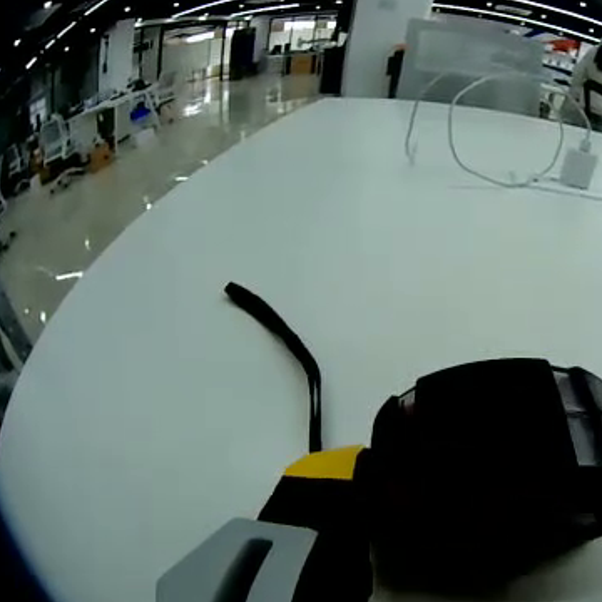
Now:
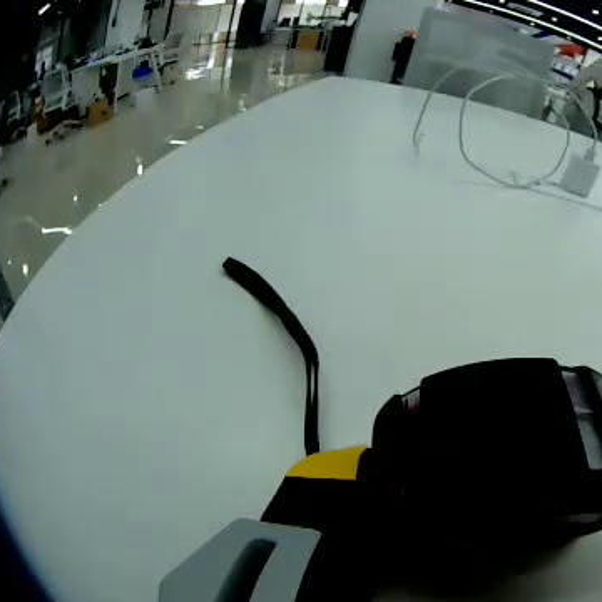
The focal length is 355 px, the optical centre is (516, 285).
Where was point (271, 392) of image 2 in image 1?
[275, 408]
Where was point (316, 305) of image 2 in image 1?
[316, 321]
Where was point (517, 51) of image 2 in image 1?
[510, 52]
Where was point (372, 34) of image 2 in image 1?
[363, 51]
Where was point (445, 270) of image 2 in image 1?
[444, 275]
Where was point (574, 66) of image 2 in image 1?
[569, 60]
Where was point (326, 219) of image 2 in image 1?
[324, 237]
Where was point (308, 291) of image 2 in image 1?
[308, 309]
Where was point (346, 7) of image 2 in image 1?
[335, 28]
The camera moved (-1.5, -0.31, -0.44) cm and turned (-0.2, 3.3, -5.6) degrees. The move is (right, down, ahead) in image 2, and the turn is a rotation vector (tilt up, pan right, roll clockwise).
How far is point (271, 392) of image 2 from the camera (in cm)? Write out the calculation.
In image 1: (275, 408)
Lens distortion: too large to triangulate
Estimated depth ≈ 13.6 cm
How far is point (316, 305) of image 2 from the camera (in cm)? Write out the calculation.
In image 1: (316, 321)
Lens distortion: too large to triangulate
Estimated depth ≈ 19.1 cm
